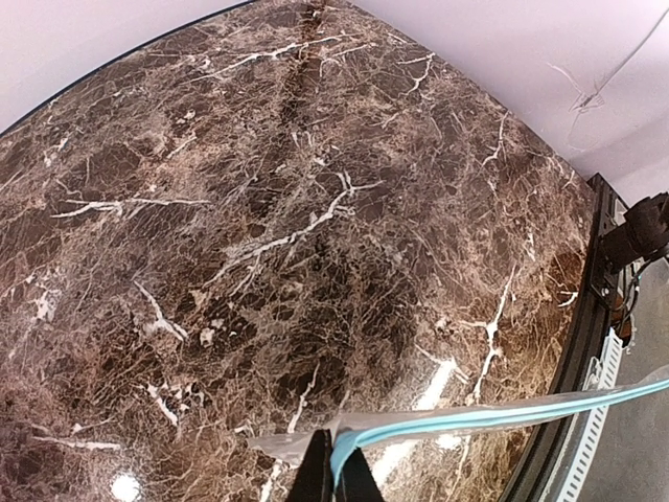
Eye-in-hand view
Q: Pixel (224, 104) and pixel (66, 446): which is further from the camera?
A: Pixel (224, 104).
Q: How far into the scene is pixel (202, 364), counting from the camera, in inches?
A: 10.9 in.
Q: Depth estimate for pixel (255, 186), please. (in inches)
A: 14.2 in.
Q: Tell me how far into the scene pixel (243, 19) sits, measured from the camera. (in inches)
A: 19.3 in.
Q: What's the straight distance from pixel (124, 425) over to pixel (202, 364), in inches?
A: 3.4 in.
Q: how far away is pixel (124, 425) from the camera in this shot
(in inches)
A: 9.3 in.
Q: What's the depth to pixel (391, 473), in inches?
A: 10.7 in.
